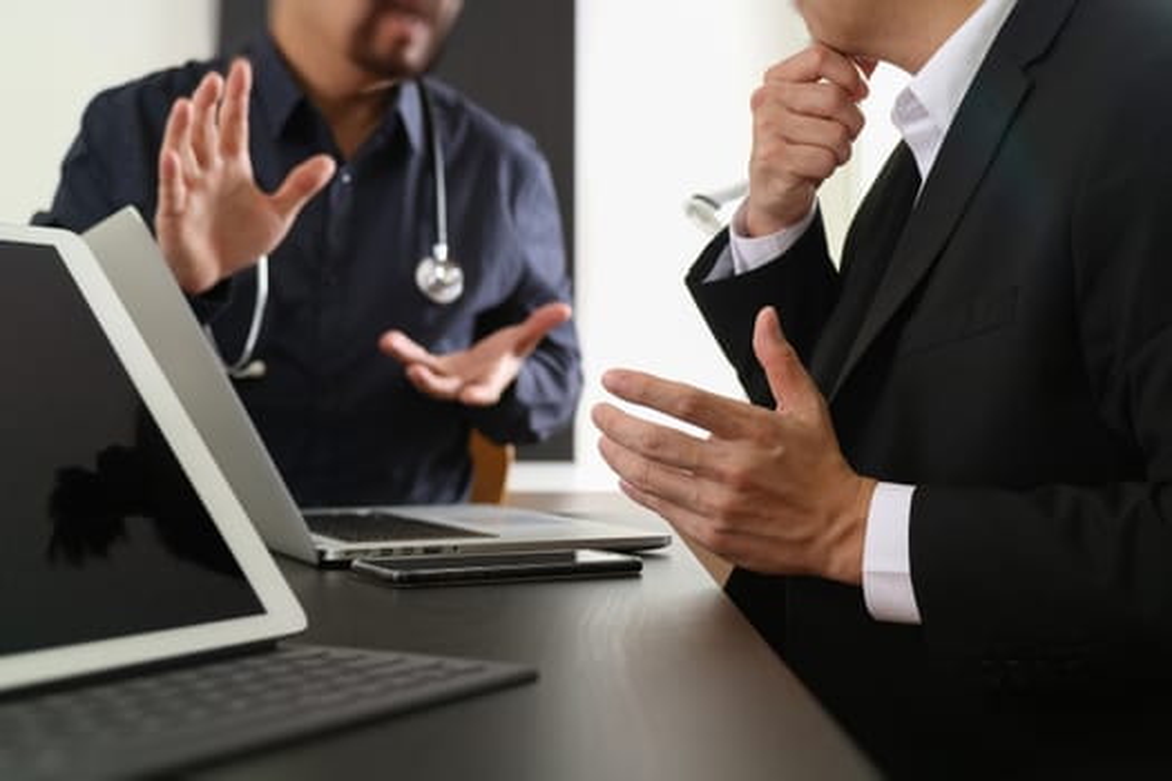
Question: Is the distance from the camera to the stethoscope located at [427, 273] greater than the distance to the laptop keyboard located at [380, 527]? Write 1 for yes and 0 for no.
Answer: 1

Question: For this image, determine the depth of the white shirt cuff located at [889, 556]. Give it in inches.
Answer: roughly 38in

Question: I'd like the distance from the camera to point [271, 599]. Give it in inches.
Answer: roughly 31in

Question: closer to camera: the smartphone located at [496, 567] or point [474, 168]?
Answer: the smartphone located at [496, 567]

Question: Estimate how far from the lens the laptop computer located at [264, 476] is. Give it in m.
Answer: roughly 1.04m

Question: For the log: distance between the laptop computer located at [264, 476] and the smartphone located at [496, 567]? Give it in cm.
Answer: roughly 14cm

